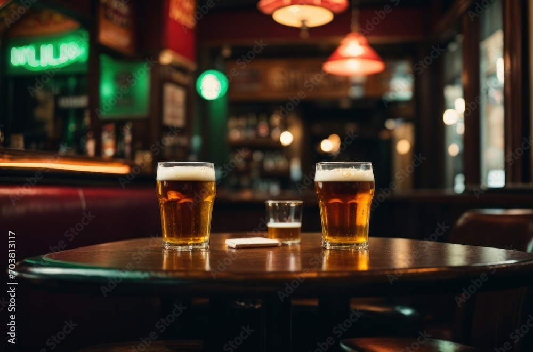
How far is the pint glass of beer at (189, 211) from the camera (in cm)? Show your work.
Edges: (186, 162), (186, 250)
Real size ~ 22.4 cm
Apparent size = 250 - 162 = 88 px
Focal length ~ 520 px
Distance from the camera = focal length * real size / apparent size = 520 * 22.4 / 88 = 132.4 cm
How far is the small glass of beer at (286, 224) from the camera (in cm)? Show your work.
Edges: (284, 200), (284, 244)
Real size ~ 13.0 cm
Apparent size = 244 - 200 = 44 px
Distance from the camera = focal length * real size / apparent size = 520 * 13.0 / 44 = 153.6 cm
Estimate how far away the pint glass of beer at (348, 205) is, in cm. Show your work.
Edges: (344, 162), (344, 249)
Real size ~ 22.4 cm
Apparent size = 249 - 162 = 87 px
Distance from the camera = focal length * real size / apparent size = 520 * 22.4 / 87 = 133.9 cm
